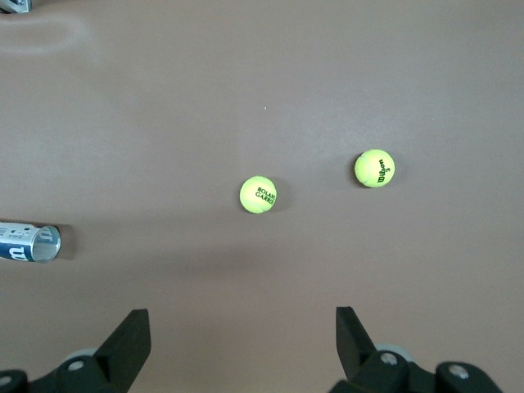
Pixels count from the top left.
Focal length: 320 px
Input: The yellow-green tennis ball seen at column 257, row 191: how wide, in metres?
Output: around 0.065 m
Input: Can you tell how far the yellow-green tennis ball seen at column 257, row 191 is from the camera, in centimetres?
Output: around 56.3 cm
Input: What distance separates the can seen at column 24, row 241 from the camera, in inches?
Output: around 23.9 in
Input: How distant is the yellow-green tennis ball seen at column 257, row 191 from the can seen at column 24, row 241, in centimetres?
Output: around 46.4 cm
